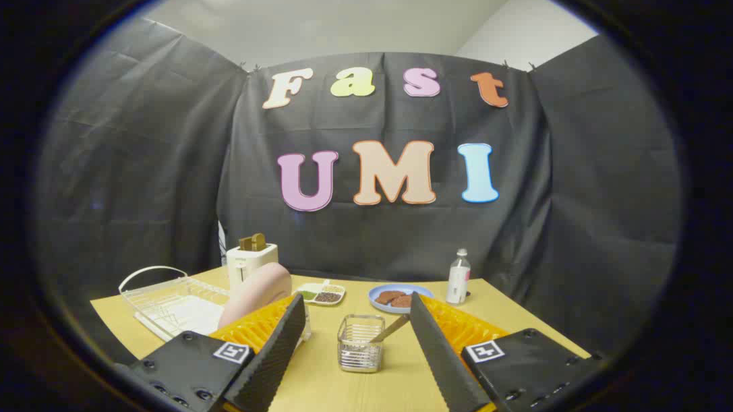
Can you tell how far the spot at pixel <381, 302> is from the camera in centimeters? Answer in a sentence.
Relative to the camera, the spot at pixel <381, 302> sits at a depth of 58 cm.
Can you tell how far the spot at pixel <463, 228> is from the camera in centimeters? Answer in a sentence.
Relative to the camera, the spot at pixel <463, 228> sits at a depth of 88 cm.
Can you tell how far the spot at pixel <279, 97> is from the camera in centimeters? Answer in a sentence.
Relative to the camera, the spot at pixel <279, 97> sits at a depth of 103 cm.
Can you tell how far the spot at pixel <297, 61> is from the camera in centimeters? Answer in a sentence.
Relative to the camera, the spot at pixel <297, 61> sits at a depth of 105 cm.
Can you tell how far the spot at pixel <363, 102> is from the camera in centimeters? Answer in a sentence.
Relative to the camera, the spot at pixel <363, 102> sits at a depth of 99 cm.
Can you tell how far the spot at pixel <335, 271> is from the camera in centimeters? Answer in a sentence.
Relative to the camera, the spot at pixel <335, 271> sits at a depth of 98 cm.
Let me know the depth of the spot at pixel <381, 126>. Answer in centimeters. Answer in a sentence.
The spot at pixel <381, 126> is at a depth of 97 cm.
